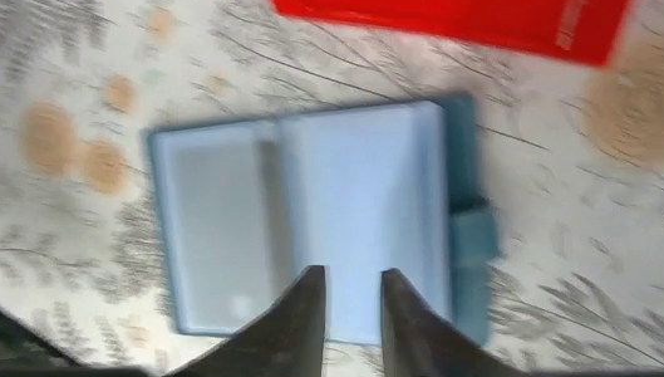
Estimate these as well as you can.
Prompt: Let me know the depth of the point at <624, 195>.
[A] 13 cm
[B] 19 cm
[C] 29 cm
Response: B

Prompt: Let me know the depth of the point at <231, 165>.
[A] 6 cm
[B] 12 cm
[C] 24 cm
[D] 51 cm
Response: C

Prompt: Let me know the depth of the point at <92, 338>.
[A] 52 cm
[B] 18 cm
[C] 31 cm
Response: C

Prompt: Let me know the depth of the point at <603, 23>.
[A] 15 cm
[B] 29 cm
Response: A

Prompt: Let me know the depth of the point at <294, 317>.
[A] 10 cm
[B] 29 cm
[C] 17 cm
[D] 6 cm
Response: A

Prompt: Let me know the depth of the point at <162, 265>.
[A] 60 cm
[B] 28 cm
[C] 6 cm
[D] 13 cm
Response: B

